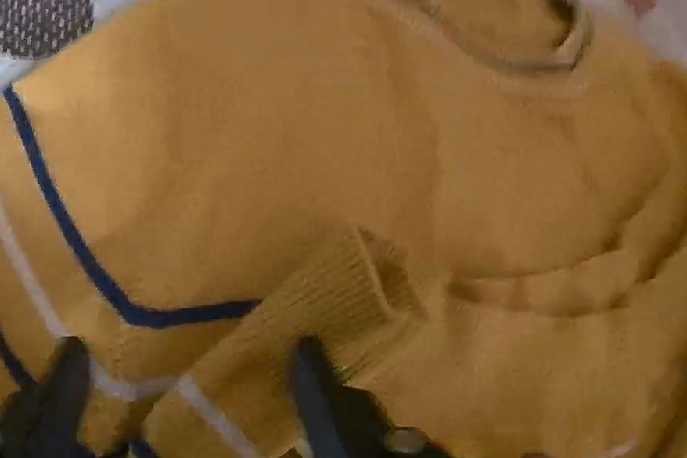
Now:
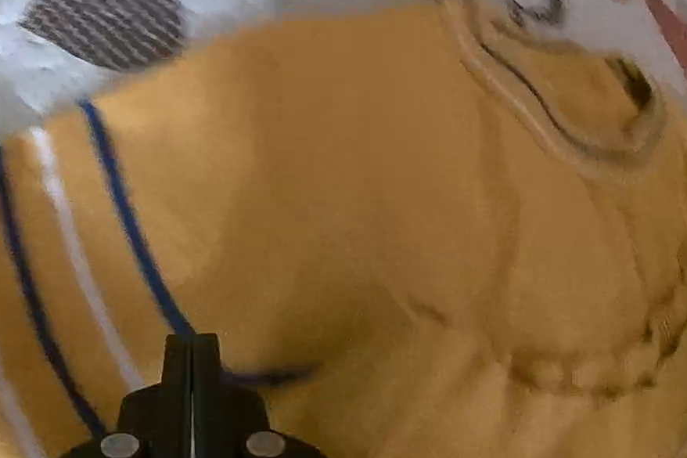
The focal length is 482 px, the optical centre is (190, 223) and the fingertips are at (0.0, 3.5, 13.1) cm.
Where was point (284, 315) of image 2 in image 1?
[203, 258]
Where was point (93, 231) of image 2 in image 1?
[17, 201]
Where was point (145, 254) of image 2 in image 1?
[66, 217]
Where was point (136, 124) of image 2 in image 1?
[51, 102]
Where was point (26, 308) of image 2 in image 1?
out of view
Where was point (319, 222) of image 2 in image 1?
[231, 167]
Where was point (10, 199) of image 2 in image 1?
out of view
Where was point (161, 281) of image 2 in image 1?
[81, 239]
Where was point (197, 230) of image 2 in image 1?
[111, 189]
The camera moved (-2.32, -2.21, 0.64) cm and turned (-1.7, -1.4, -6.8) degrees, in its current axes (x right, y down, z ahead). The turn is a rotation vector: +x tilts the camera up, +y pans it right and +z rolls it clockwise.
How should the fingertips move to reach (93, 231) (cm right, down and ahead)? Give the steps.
Same point in image 1: (17, 201)
Lens distortion: small
Without the rotation = (17, 201) rotated by (1.7, 1.4, 6.8) degrees = (34, 167)
Disparity in y = 167 − 231 = -64 px
Pixels from centre = 167 − 223 = -56 px
Depth = (focal length × move down − pixels from centre × move ahead) ÷ disparity = (482 × (-2.21) − (-56) × 0.64) ÷ (-64) = (-1065.22 − (-35.84)) ÷ (-64) = -1029.38 ÷ (-64) = 16.1 cm
Right of the camera = (x − centre x) × depth ÷ focal length = (93 − 190) × 16.1 ÷ 482 = -3.2 cm
Down from the camera = (y − centre y) × depth ÷ focal length = (231 − 223) × 16.1 ÷ 482 = 0.3 cm
From the fingertips = (right, down, depth) − fingertips = (-3.2, 0.3, 16.1) − (0.0, 3.5, 13.1) = (-3.2, -3.2, 3.0) cm
If I closed now, would that point be between the fingertips? no
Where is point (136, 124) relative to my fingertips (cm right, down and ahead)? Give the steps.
Same point in image 1: (51, 102)
Lens distortion: too large to triangulate
Depth by eye ≈ 16.3 cm
Right of the camera = (x − centre x) × depth ÷ focal length = (136 − 190) × 16.3 ÷ 482 = -1.8 cm
Down from the camera = (y − centre y) × depth ÷ focal length = (124 − 223) × 16.3 ÷ 482 = -3.3 cm
From the fingertips = (right, down, depth) − fingertips = (-1.8, -3.3, 16.3) − (0.0, 3.5, 13.1) = (-1.8, -6.8, 3.2) cm
If I closed now, would that point be between the fingertips? no
